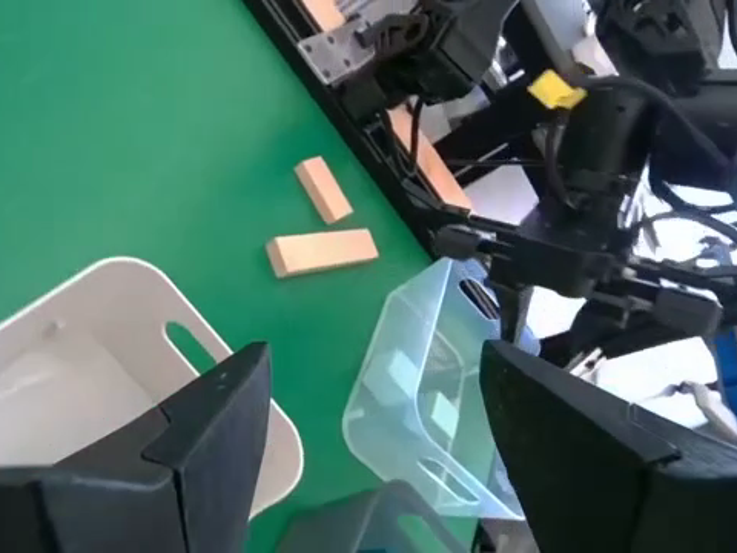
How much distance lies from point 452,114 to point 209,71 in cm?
60.0

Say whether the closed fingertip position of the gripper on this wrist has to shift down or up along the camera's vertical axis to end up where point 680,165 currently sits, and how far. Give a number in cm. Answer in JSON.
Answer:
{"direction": "up", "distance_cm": 8.3}

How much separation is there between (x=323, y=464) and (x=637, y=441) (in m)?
0.322

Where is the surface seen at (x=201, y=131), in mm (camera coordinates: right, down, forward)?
(-134, -117, 391)

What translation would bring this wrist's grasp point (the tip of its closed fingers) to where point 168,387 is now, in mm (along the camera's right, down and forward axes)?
(-111, 41, 155)

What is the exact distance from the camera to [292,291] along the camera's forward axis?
1.313 ft

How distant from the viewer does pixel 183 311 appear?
0.232 m

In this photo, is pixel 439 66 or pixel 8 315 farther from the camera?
pixel 439 66

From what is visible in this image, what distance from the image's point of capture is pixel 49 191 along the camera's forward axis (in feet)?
0.920

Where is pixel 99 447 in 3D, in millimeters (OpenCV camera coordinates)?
(-34, 22, 59)

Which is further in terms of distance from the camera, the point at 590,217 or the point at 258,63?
the point at 258,63

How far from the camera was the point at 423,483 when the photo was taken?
36.0 centimetres

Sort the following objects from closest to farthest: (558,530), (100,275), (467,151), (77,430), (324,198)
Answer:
1. (558,530)
2. (100,275)
3. (77,430)
4. (324,198)
5. (467,151)

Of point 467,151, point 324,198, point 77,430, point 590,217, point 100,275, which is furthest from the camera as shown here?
point 467,151

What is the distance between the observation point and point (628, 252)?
1.033 ft

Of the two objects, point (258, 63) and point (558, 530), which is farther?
point (258, 63)

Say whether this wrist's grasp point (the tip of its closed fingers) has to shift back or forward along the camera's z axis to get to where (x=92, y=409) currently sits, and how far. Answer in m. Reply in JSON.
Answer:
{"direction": "forward", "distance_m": 0.143}

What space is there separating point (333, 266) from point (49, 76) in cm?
25.1

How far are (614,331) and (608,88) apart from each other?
30.7 centimetres

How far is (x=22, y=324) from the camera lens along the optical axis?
0.187 metres

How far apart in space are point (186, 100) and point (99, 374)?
0.234 m

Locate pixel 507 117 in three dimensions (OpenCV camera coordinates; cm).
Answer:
(23.9, -27.6, 88.6)

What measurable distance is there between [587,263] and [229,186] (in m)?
0.263

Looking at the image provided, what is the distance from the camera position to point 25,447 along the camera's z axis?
0.224 m

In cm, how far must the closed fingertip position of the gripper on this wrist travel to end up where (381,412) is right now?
26.0

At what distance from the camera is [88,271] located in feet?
0.653

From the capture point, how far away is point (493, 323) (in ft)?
1.654
